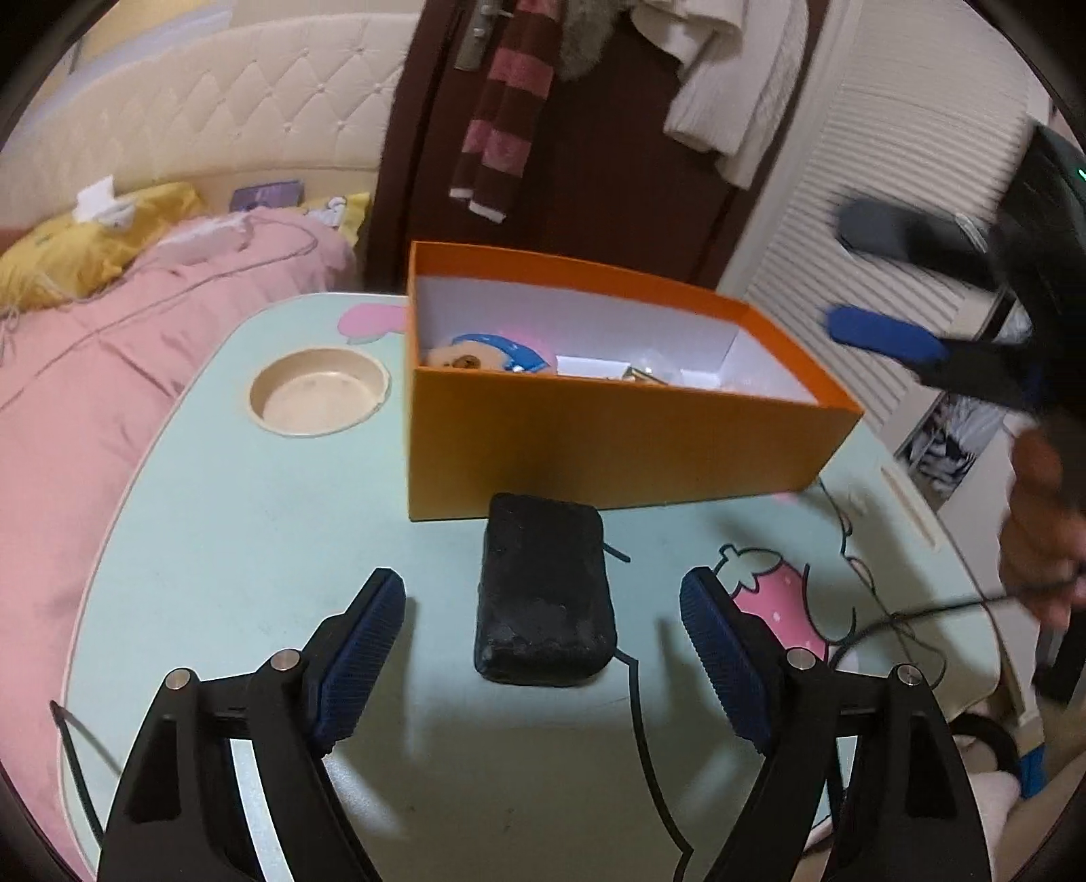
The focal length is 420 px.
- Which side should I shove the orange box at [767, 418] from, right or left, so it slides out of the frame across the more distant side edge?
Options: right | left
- right
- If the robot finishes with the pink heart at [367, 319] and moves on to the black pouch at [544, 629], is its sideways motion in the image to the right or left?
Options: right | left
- right
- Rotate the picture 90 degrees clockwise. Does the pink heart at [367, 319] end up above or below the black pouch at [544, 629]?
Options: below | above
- above
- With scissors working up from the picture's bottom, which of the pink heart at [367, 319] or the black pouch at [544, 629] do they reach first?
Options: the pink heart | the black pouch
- the black pouch
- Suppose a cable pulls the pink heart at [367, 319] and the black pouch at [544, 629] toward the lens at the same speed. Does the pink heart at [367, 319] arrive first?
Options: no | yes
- no
